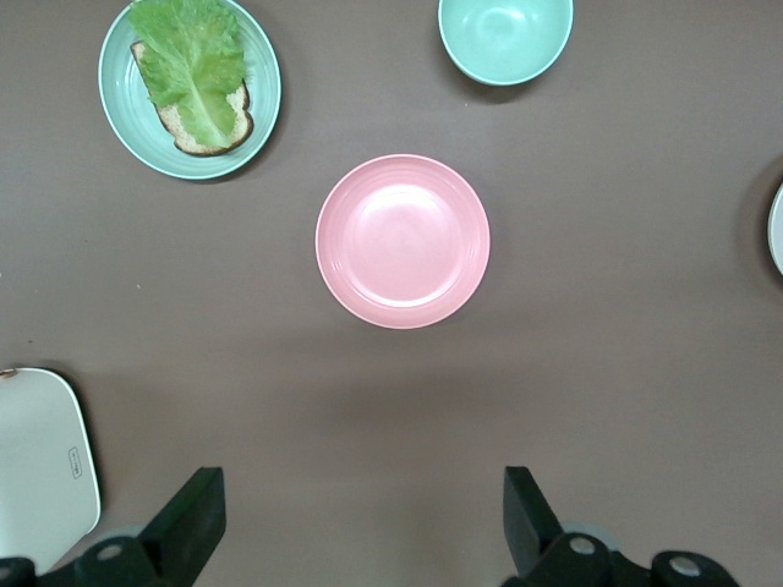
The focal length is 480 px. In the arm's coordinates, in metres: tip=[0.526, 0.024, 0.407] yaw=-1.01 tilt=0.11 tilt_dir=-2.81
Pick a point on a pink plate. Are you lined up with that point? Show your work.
Pink plate: pixel (404, 226)
Where the gripper would land: (395, 283)
Gap right in the image ≈ 0.011 m
Gap up in the image ≈ 0.067 m
Image right, in the arm's axes = (cos(yaw), sin(yaw)) = (cos(-1.01), sin(-1.01)) = (0.532, -0.847)
Image up, in the arm's axes = (-sin(yaw), cos(yaw)) = (0.847, 0.532)
Move = gap right × image right + gap up × image up = 0.011 × (0.532, -0.847) + 0.067 × (0.847, 0.532) = (0.063, 0.026) m
New position = tip + move = (0.526, 0.024) + (0.063, 0.026) = (0.589, 0.050) m
Distance to move = √(0.063² + 0.026²) = 0.068 m
Lined up (within 0.02 m)? 0.068 ≥ 0.02, so no
